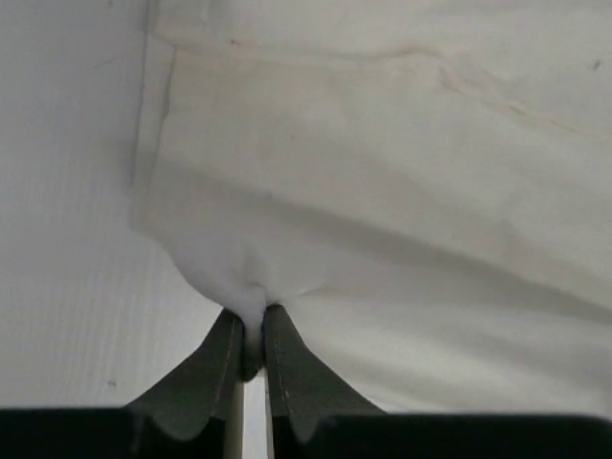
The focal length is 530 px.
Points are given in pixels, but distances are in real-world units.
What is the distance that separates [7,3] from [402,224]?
210 millimetres

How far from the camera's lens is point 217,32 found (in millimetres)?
239

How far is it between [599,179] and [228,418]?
10.40 inches

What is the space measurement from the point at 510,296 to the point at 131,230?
19.9cm

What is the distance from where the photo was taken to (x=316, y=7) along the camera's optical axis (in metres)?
0.24

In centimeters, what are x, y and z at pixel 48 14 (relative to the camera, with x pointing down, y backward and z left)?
(-9.8, -23.1, 11.6)

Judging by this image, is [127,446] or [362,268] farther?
[362,268]

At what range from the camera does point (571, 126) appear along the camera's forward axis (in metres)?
0.27

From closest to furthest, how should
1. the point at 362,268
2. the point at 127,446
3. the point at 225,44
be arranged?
1. the point at 127,446
2. the point at 225,44
3. the point at 362,268

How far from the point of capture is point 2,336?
0.839ft

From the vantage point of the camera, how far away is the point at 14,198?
24.4 centimetres

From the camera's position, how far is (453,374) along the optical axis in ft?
0.95

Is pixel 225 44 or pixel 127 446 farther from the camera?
pixel 225 44

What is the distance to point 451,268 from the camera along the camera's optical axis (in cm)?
27.5

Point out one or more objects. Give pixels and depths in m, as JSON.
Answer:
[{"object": "cloth", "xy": [406, 151], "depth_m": 0.258}]

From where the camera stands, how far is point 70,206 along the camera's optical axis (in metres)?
0.25

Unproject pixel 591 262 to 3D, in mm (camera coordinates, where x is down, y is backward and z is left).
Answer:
(18, -285, -148)

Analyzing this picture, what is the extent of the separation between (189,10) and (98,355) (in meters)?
0.18
